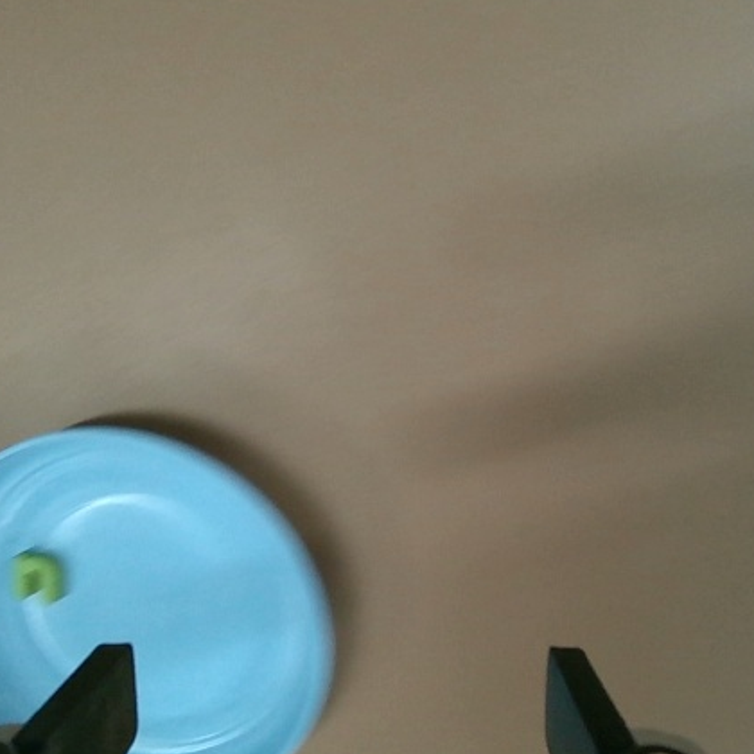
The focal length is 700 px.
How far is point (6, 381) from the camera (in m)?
0.33
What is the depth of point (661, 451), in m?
0.30
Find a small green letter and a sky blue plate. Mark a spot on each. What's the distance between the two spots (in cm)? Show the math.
Small green letter: at (35, 573), depth ≈ 34.3 cm
Sky blue plate: at (191, 674), depth ≈ 35.0 cm
Offset across the image ≈ 9.2 cm
Depth offset = 35.0 - 34.3 = 0.7 cm
Total distance = sqrt(offset across the image^2 + depth offset^2) = sqrt(9.2^2 + 0.7^2) = 9.2 cm
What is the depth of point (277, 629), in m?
0.34
